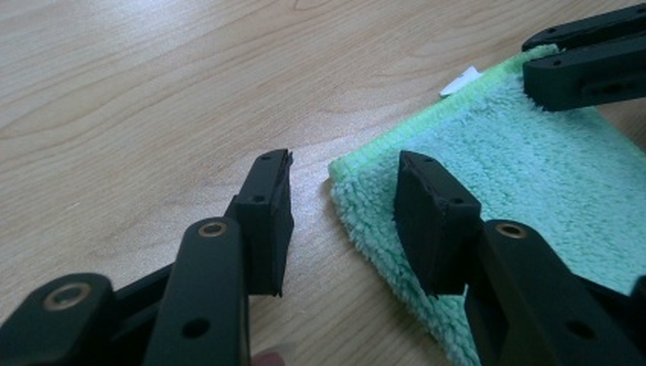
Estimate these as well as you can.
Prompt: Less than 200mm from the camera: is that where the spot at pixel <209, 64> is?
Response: Yes.

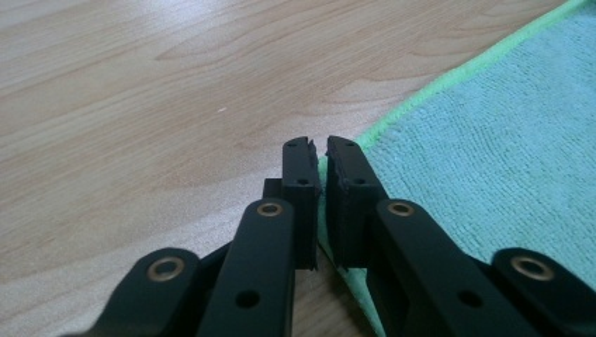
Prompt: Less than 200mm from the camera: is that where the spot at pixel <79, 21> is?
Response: Yes.

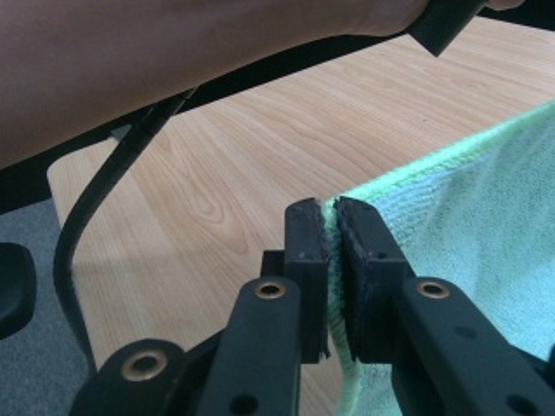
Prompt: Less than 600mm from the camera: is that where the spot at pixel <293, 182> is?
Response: Yes.

